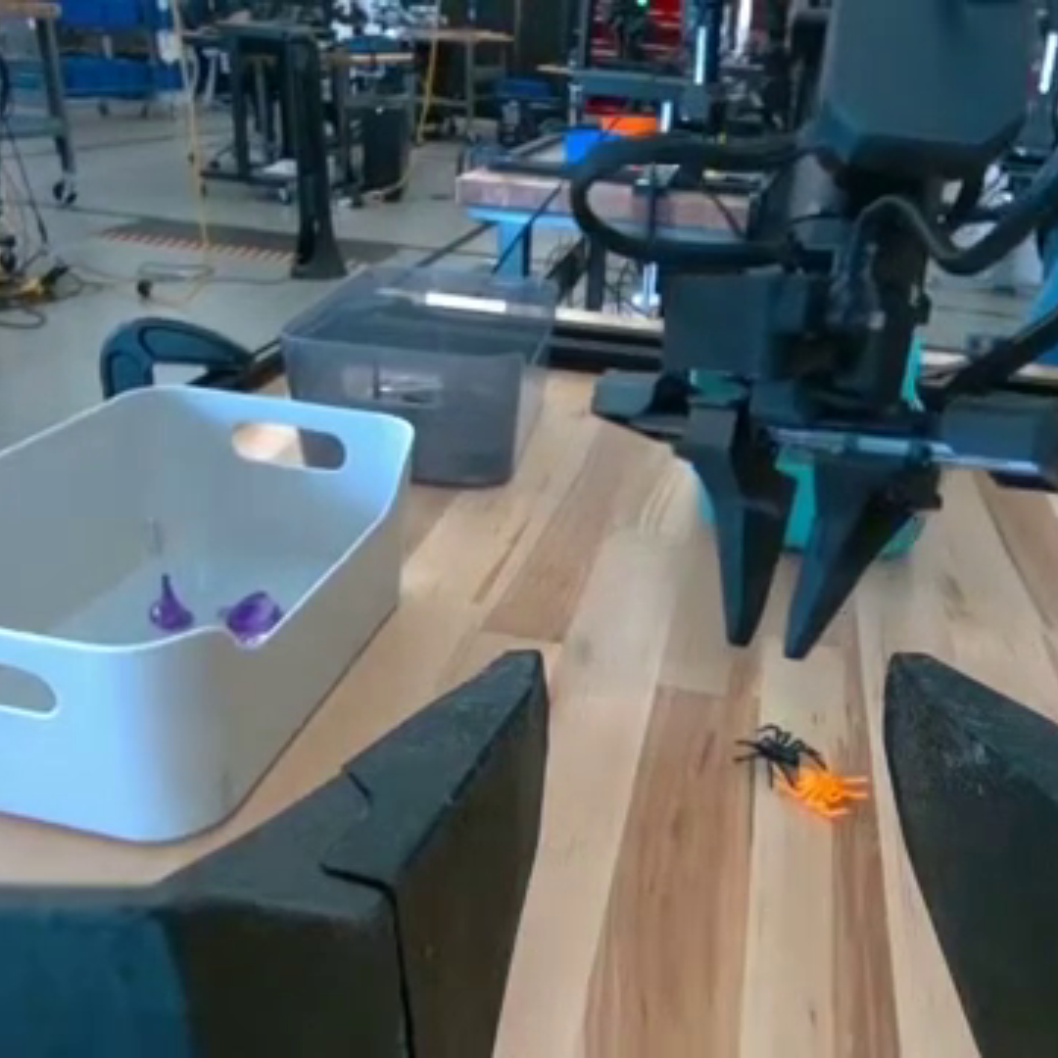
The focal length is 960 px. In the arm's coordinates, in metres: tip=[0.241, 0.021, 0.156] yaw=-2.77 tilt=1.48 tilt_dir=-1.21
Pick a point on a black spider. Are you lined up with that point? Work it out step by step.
Black spider: at (771, 747)
Going straight down, the gripper lands: below the image
Gap right in the image ≈ 0.052 m
Gap up in the image ≈ 0.210 m
Image right, in the arm's axes = (cos(yaw), sin(yaw)) = (cos(-2.77), sin(-2.77)) = (-0.932, -0.363)
Image up, in the arm's axes = (-sin(yaw), cos(yaw)) = (0.363, -0.932)
Move = gap right × image right + gap up × image up = 0.052 × (-0.932, -0.363) + 0.210 × (0.363, -0.932) = (0.028, -0.215) m
Target = tip + move = (0.241, 0.021) + (0.028, -0.215) = (0.269, -0.194) m
Length of the move = √(0.028² + (-0.215)²) = 0.217 m
Lined up (within 0.02 m)? 0.217 ≥ 0.02, so no
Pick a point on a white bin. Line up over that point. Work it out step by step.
White bin: at (54, 715)
Going straight down, the gripper lands: below the image
Gap right in the image ≈ -0.177 m
Gap up in the image ≈ 0.139 m
Image right, in the arm's axes = (cos(yaw), sin(yaw)) = (cos(-2.77), sin(-2.77)) = (-0.932, -0.363)
Image up, in the arm's axes = (-sin(yaw), cos(yaw)) = (0.363, -0.932)
Move = gap right × image right + gap up × image up = -0.177 × (-0.932, -0.363) + 0.139 × (0.363, -0.932) = (0.215, -0.065) m
Target = tip + move = (0.241, 0.021) + (0.215, -0.065) = (0.456, -0.044) m
Length of the move = √(0.215² + (-0.065)²) = 0.225 m
Lined up to begin with (within 0.02 m)? 0.225 ≥ 0.02, so no
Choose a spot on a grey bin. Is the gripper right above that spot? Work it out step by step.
Grey bin: at (386, 354)
Going straight down, the gripper lands: below the image
Gap right in the image ≈ -0.143 m
Gap up in the image ≈ 0.418 m
Image right, in the arm's axes = (cos(yaw), sin(yaw)) = (cos(-2.77), sin(-2.77)) = (-0.932, -0.363)
Image up, in the arm's axes = (-sin(yaw), cos(yaw)) = (0.363, -0.932)
Move = gap right × image right + gap up × image up = -0.143 × (-0.932, -0.363) + 0.418 × (0.363, -0.932) = (0.285, -0.338) m
Target = tip + move = (0.241, 0.021) + (0.285, -0.338) = (0.526, -0.317) m
Length of the move = √(0.285² + (-0.338)²) = 0.442 m
Lined up (within 0.02 m)? 0.442 ≥ 0.02, so no
